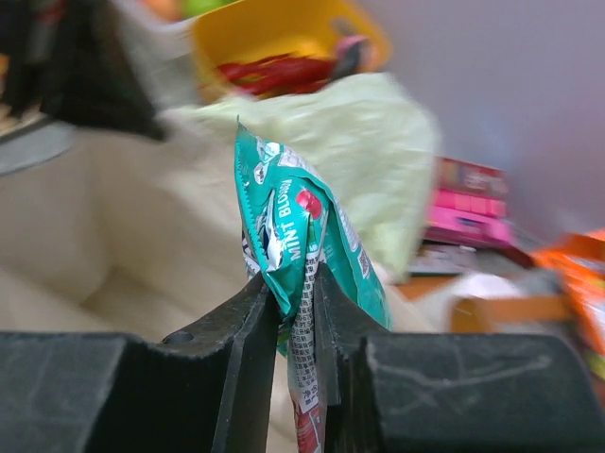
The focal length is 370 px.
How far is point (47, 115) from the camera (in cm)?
23.7
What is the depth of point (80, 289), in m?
0.404
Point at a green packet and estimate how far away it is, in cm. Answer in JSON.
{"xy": [297, 226], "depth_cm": 12.4}
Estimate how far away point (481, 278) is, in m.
0.338
